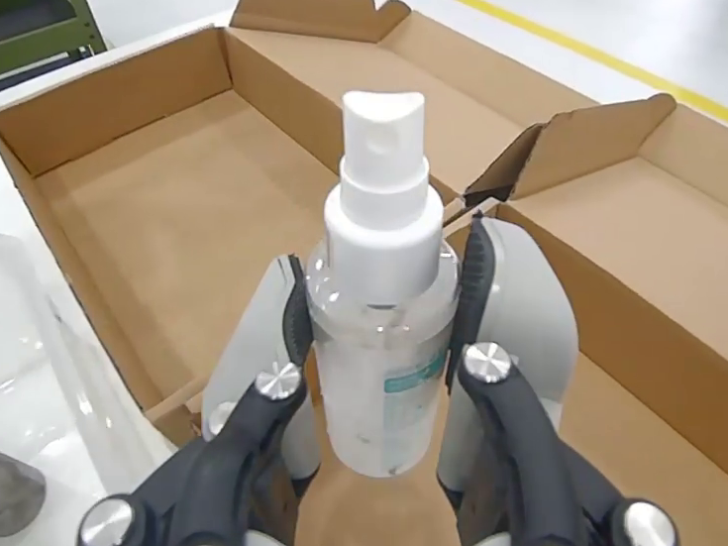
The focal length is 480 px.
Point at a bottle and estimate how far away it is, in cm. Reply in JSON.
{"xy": [381, 278], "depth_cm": 10.0}
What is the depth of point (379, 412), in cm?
12.4
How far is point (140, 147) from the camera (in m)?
0.426
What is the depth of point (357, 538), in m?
0.237
